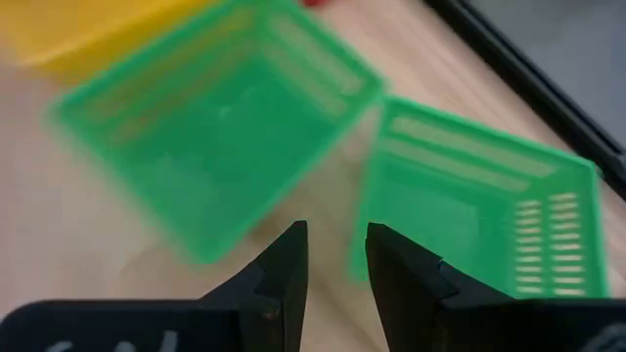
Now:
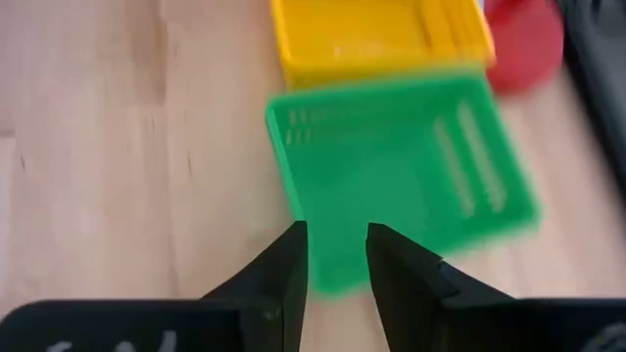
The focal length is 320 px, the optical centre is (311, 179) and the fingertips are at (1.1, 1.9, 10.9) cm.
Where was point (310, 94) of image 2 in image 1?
[95, 79]
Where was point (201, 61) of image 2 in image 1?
out of view
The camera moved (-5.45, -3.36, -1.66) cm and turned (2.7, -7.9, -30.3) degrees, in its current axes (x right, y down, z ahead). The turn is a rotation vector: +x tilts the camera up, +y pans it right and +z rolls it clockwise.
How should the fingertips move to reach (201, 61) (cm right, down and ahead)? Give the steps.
Same point in image 1: out of view, so can't triangulate
Estimated depth: about 24.6 cm
Right of the camera = (x - centre x) * depth / focal length = (201 - 311) * 24.6 / 320 = -8.5 cm
Down from the camera = (y - centre y) * depth / focal length = (61 - 179) * 24.6 / 320 = -9.1 cm
From the fingertips = (right, down, depth) - fingertips = (-8.5, -9.1, 24.6) - (1.1, 1.9, 10.9) = (-9.6, -11.0, 13.7) cm
Would closing now pinch that exact spot? no
